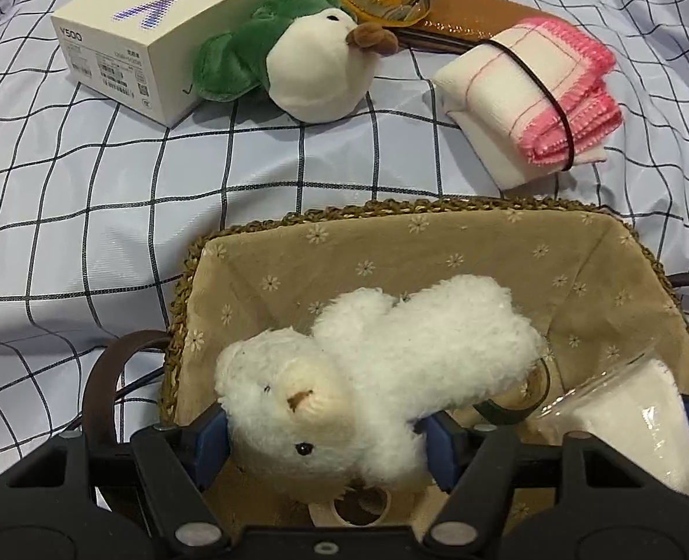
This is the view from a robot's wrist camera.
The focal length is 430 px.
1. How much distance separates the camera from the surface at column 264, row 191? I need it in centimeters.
17.7 centimeters
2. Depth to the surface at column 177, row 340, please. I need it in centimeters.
14.8 centimeters
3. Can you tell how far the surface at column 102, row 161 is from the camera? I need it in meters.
0.179 meters
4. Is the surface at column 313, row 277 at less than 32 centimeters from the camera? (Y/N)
Y
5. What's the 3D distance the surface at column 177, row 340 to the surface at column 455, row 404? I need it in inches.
3.9 inches
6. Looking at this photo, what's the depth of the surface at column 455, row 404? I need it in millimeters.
122 millimeters
